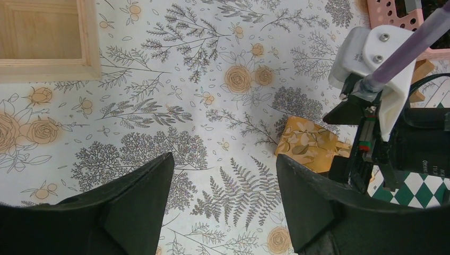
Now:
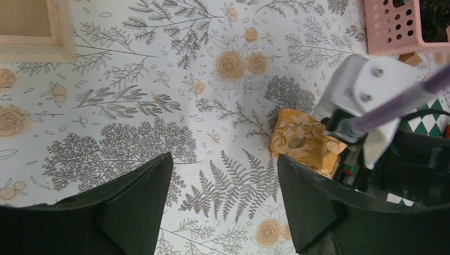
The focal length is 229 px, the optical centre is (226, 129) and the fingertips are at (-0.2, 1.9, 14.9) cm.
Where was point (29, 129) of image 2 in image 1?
[61, 138]
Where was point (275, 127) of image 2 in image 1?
[282, 134]
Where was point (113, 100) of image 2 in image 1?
[132, 111]
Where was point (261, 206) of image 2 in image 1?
[272, 213]
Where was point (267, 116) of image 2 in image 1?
[275, 125]
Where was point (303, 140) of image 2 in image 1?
[306, 147]
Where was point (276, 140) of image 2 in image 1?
[281, 145]
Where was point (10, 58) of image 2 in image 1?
[49, 78]
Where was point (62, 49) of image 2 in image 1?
[90, 68]
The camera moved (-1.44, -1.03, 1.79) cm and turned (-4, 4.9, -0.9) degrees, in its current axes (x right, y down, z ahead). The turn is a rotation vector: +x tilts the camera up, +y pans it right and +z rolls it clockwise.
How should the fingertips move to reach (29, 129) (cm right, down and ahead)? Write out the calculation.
Same point in image 1: (61, 138)
Lens distortion: small
Corrected for the turn = (61, 138) rotated by (4, -4.9, 0.9) degrees = (29, 119)
Disparity in y = 119 − 129 = -10 px
Pixels from centre = 119 − 129 = -10 px
Depth = (focal length × move down − pixels from centre × move ahead) / disparity = (229 × (-1.03) − (-10) × 1.79) / (-10) = (-235.87 − (-17.9)) / (-10) = -217.97 / (-10) = 21.8 cm
Right of the camera ≈ -19.0 cm
Down from the camera ≈ -0.1 cm
Offset = (right, down, depth) − fingertips = (-19.0, -0.1, 21.8) − (-0.2, 1.9, 14.9) = (-18.8, -2.0, 6.9) cm
Between the fingers? no
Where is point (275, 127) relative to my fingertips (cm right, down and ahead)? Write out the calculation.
Same point in image 1: (282, 134)
Lens distortion: small
Corrected for the turn = (282, 134) rotated by (4, -4.9, 0.9) degrees = (262, 119)
Disparity in x = 262 − 275 = -13 px
Pixels from centre = 262 − 226 = 36 px
Depth = (focal length × move right − pixels from centre × move ahead) / disparity = (229 × (-1.44) − 36 × 1.79) / (-13) = (-329.76 − 64.44) / (-13) = -394.2 / (-13) = 30.3 cm
Right of the camera = (x − centre x) × depth / focal length = (275 − 226) × 30.3 / 229 = 6.5 cm
Down from the camera = (y − centre y) × depth / focal length = (127 − 129) × 30.3 / 229 = -0.3 cm
Offset = (right, down, depth) − fingertips = (6.5, -0.3, 30.3) − (-0.2, 1.9, 14.9) = (6.7, -2.2, 15.4) cm
Between the fingers? no
